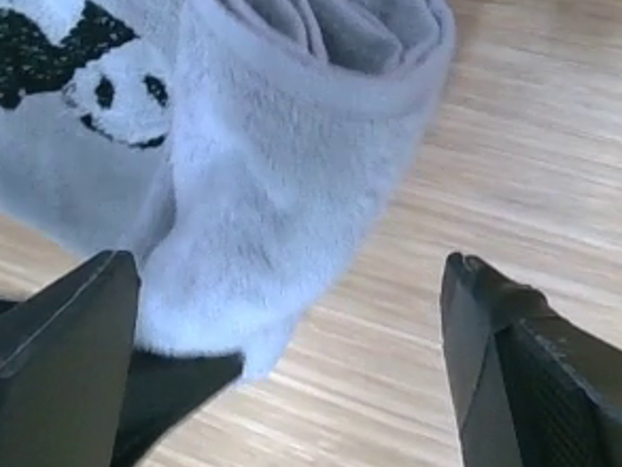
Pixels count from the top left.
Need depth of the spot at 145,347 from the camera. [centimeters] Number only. 21.2
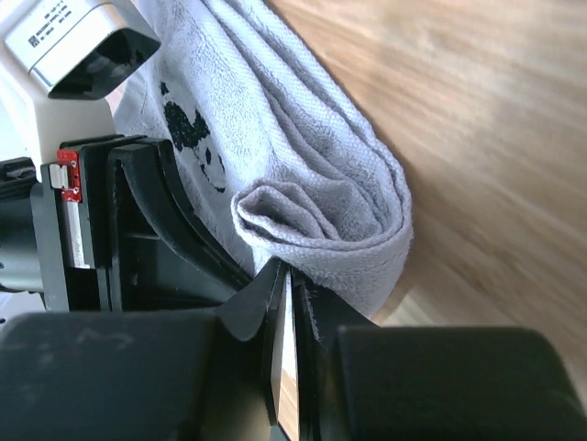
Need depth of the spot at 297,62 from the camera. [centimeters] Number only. 12.2
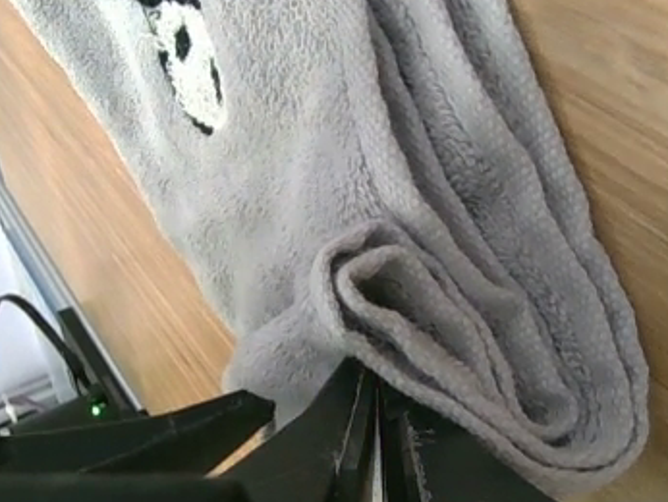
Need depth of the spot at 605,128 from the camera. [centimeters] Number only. 10.1
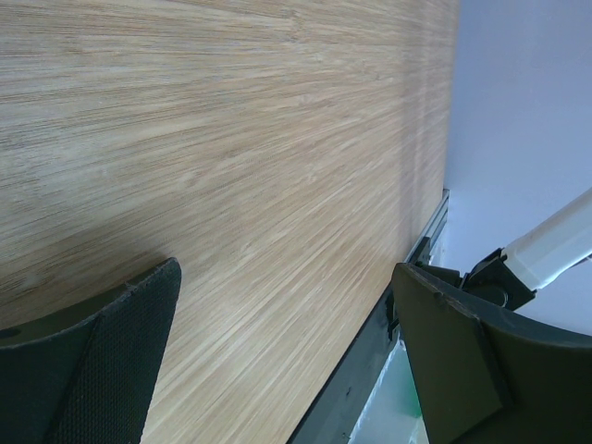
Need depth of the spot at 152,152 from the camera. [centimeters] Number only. 13.4
